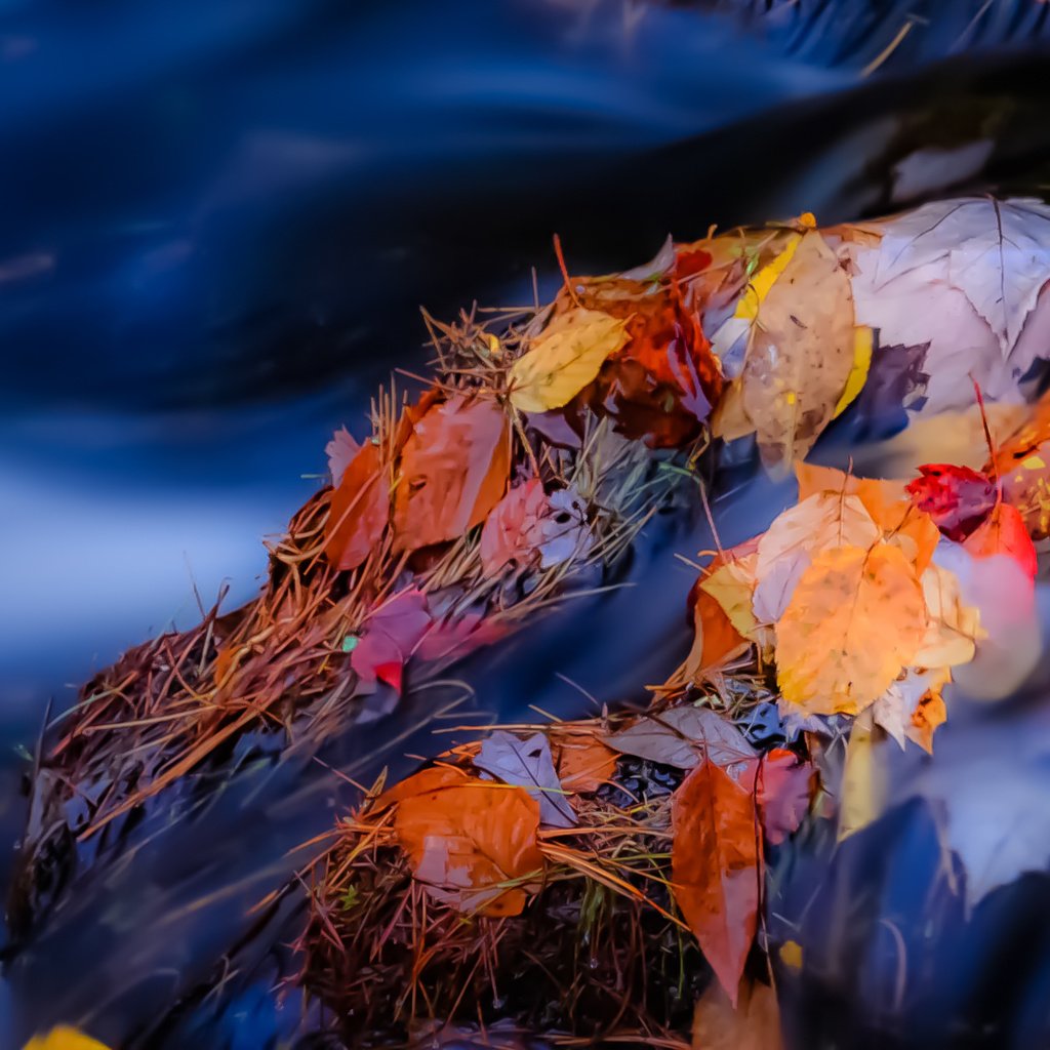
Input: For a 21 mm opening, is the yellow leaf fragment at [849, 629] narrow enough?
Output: no
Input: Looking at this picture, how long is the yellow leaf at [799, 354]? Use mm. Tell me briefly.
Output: I'd guess 84 mm.
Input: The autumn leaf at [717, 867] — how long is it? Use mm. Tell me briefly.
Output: Roughly 78 mm.
